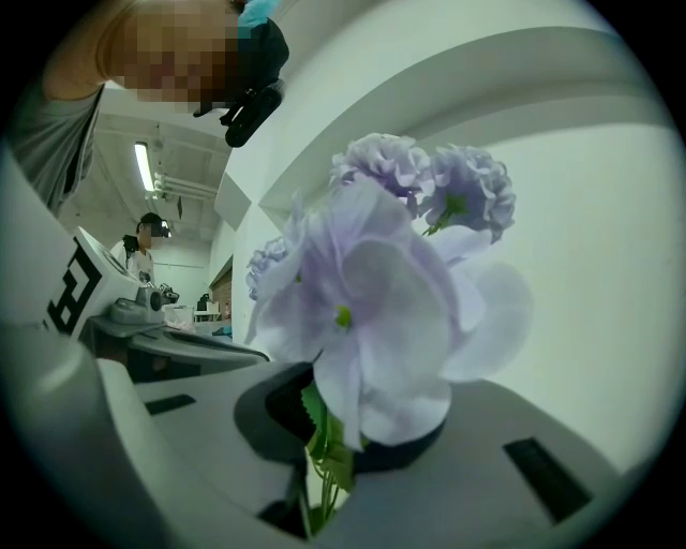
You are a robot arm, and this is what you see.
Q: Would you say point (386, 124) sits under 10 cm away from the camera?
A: no
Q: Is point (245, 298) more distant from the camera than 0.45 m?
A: yes
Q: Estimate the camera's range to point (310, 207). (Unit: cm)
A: 60.9
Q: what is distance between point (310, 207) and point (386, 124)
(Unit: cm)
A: 40.5
